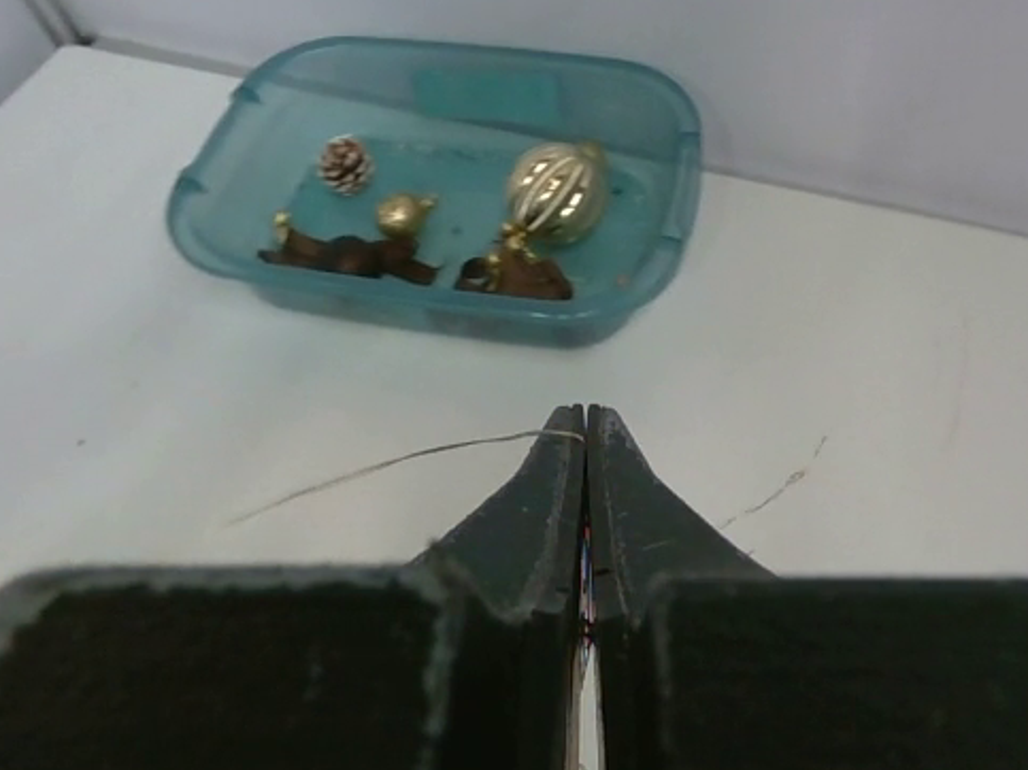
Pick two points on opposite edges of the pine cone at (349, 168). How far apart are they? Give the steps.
True size ≈ 4.5 cm
Edge pixels: (325, 144), (364, 183)
Size in the image = √((364 - 325)² + (183 - 144)²) = 55 px
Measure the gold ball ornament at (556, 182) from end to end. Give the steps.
True size ≈ 7.3 cm
Edge pixels: (556, 143), (556, 243)
Size in the image = 243 - 143 = 100 px
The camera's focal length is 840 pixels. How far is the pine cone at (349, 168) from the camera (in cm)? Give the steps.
Depth = focal length × true size / size in the image = 840 × 4.5 / 55 = 68.7 cm
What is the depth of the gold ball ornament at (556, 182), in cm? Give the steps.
Depth = focal length × true size / size in the image = 840 × 7.3 / 100 = 61.3 cm
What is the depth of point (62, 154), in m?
0.745
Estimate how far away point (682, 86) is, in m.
0.655
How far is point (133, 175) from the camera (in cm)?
72.5
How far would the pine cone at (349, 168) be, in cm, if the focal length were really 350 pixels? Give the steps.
Depth = focal length × true size / size in the image = 350 × 4.5 / 55 = 28.6 cm
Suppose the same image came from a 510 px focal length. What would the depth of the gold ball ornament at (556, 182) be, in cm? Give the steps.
Depth = focal length × true size / size in the image = 510 × 7.3 / 100 = 37.2 cm
